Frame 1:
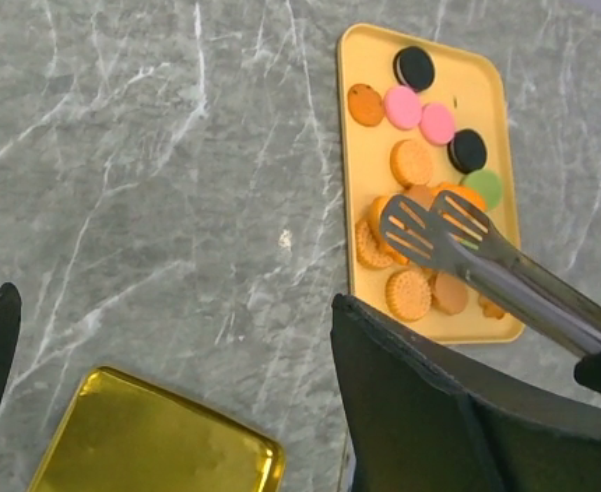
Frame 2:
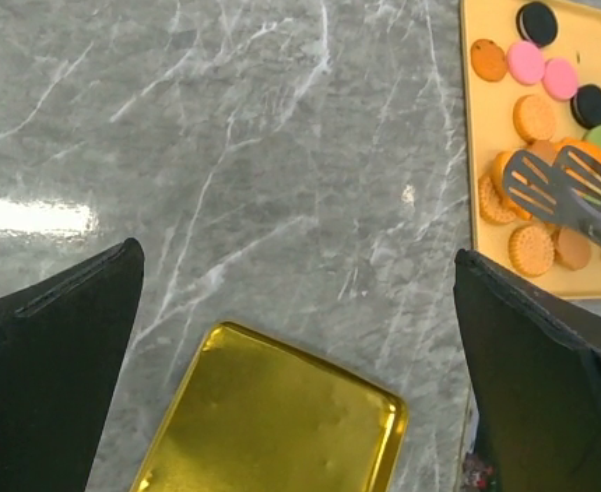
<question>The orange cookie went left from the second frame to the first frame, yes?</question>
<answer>yes</answer>
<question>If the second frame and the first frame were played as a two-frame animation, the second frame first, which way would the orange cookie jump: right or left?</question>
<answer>left</answer>
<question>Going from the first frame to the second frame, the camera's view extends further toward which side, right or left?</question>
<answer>left</answer>
